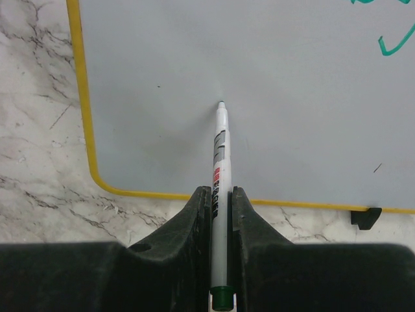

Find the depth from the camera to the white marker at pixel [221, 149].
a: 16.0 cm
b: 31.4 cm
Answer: a
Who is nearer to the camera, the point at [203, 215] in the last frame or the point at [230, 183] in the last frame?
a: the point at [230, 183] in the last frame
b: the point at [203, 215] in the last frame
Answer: b
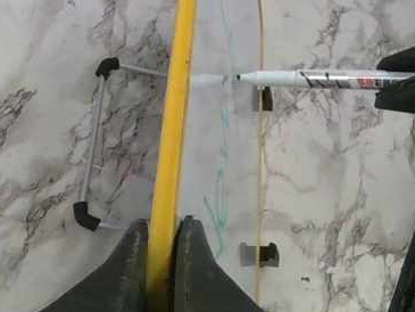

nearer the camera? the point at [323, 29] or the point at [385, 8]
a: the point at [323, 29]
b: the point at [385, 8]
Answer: a
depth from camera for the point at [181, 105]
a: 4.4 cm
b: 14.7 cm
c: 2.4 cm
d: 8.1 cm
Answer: b
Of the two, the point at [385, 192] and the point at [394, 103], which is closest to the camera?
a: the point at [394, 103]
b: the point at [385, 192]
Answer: a
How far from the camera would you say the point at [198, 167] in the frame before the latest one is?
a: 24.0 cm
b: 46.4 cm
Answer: a
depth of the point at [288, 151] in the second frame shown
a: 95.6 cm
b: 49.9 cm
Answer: b
